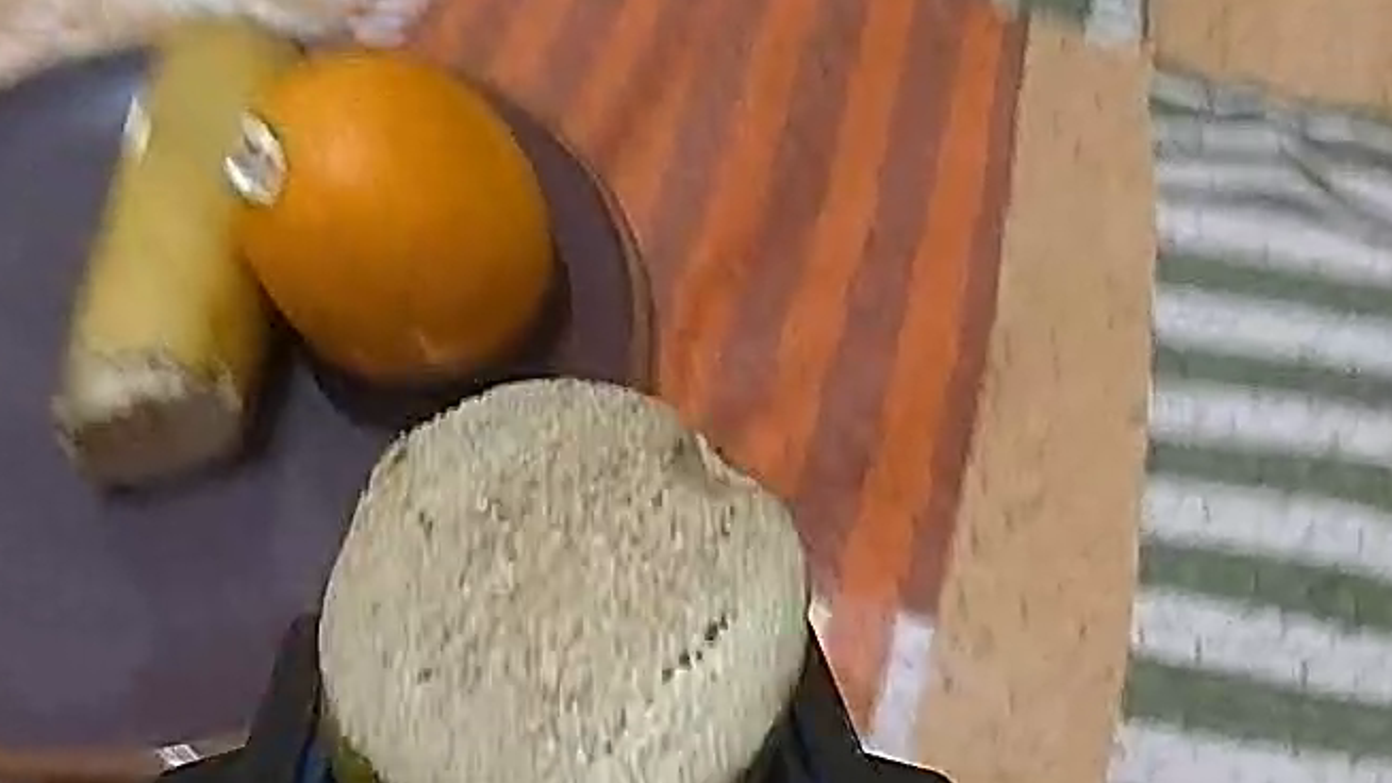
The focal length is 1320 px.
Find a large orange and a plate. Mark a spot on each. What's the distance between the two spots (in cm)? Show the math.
Large orange: at (392, 224), depth ≈ 22.4 cm
Plate: at (3, 618), depth ≈ 22.4 cm
Gap in the image plane ≈ 10.2 cm
Depth gap = 22.4 - 22.4 = 0.0 cm
Total distance = √(gap in the image plane² + depth gap²) = √(10.2² + 0.0²) = 10.2 cm
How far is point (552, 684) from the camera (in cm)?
8.8
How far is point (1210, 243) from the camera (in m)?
0.26
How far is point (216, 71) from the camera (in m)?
0.28
